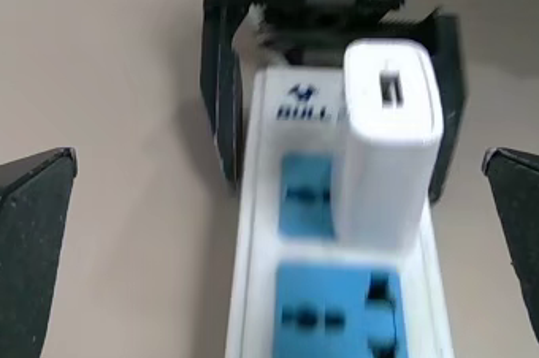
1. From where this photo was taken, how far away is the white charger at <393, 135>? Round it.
15 cm
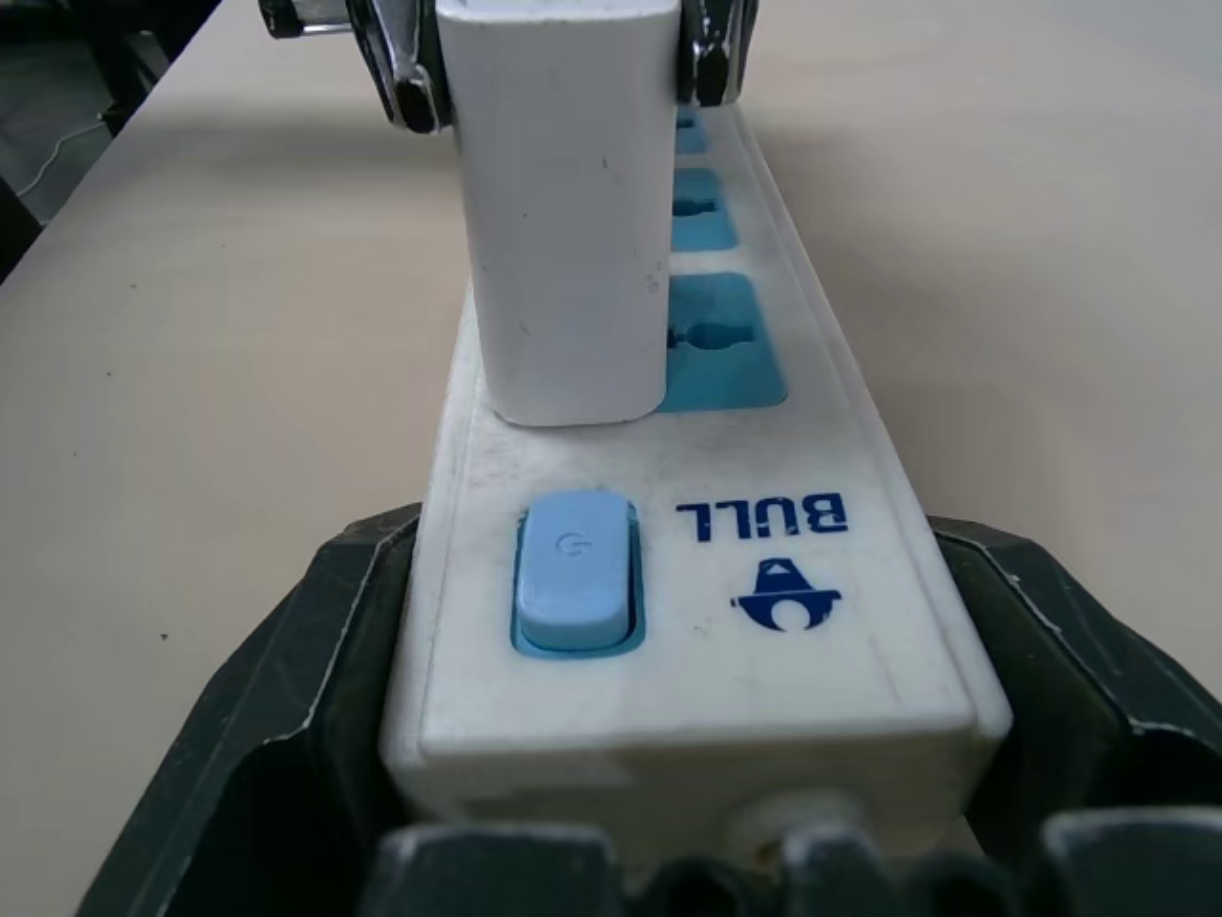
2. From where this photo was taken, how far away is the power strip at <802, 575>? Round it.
7 cm
